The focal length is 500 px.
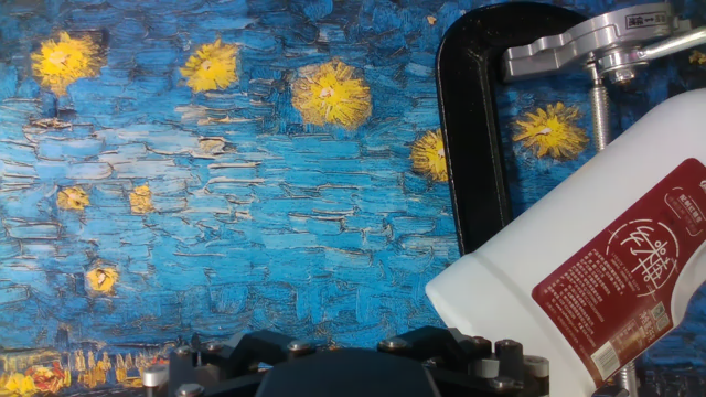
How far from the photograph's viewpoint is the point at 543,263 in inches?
11.87

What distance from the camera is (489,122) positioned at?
0.40 m

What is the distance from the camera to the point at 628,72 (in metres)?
0.35

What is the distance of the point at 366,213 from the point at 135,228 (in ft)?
0.62

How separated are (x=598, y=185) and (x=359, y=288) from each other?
0.20 meters

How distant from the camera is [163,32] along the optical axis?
40.9 cm

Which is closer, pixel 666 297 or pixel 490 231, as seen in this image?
pixel 666 297

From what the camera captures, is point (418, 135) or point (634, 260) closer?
point (634, 260)

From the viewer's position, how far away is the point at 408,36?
41.3cm

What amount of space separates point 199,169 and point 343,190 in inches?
4.70

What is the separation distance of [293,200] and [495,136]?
0.559 feet

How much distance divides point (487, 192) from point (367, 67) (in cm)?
14.1

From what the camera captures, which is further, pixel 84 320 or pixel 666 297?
pixel 84 320

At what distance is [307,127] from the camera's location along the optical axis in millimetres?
411

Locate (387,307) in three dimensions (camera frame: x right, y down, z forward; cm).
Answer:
(2.6, 9.4, 41.1)

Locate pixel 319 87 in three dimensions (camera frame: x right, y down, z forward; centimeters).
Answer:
(-3.0, -8.8, 41.2)

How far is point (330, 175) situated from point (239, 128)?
0.08 m

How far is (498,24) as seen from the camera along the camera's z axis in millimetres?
399

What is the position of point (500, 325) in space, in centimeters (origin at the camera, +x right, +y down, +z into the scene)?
(8.5, 7.8, 29.6)

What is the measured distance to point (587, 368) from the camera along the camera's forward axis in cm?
30.2

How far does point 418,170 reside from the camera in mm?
412
